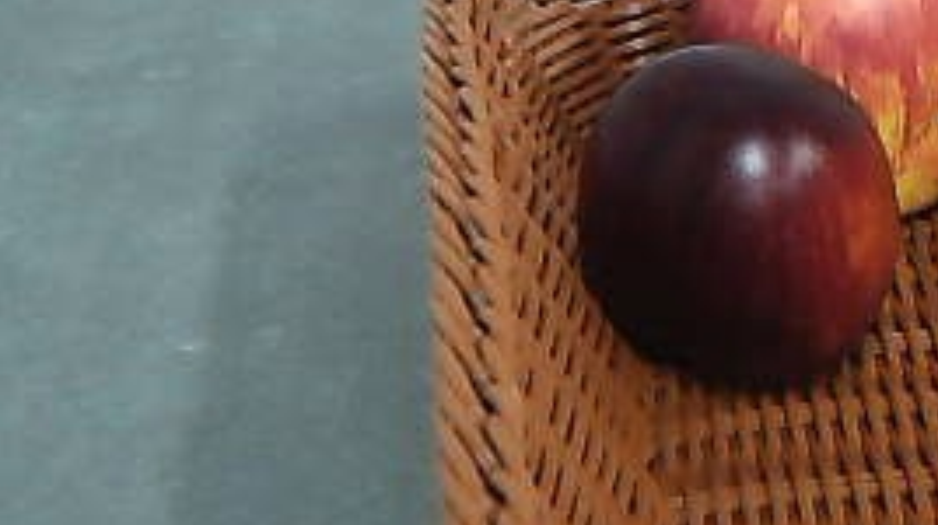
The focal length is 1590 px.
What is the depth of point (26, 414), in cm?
35.4
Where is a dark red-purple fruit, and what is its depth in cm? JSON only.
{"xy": [736, 190], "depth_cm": 29.5}
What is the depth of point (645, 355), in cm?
32.9
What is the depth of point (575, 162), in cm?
38.8
